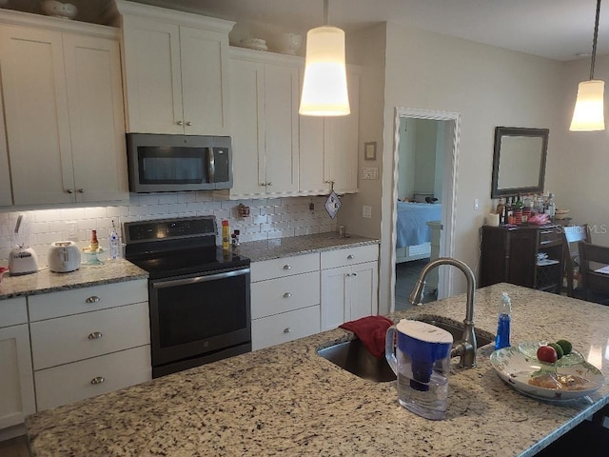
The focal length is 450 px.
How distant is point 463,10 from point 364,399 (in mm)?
3192

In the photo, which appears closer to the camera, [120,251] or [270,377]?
[270,377]

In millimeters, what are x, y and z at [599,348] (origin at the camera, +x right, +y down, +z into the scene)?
(1138, 465, 1729)

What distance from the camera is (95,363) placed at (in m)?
2.64

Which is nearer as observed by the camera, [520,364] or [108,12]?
[520,364]

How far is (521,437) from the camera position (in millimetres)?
1184

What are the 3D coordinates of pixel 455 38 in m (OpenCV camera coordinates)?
(1.42, -1.79, 4.22)

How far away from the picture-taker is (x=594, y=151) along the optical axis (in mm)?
5148

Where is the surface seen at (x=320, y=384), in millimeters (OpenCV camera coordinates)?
(51, 506, 1456)

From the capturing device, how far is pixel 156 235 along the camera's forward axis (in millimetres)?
3354

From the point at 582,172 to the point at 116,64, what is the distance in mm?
5112

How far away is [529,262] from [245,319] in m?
3.07

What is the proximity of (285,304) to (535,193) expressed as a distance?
142 inches

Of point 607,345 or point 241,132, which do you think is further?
point 241,132

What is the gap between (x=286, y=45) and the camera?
12.1 feet

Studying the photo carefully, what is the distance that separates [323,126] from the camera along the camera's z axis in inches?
152

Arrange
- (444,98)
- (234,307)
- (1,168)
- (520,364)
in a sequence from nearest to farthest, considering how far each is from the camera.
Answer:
1. (520,364)
2. (1,168)
3. (234,307)
4. (444,98)

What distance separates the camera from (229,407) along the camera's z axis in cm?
132

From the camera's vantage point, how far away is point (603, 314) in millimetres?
2111

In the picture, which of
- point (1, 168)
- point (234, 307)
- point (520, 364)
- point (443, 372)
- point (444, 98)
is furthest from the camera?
point (444, 98)

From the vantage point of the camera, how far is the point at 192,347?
298 centimetres

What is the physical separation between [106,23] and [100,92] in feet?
1.94

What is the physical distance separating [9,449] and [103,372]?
61cm
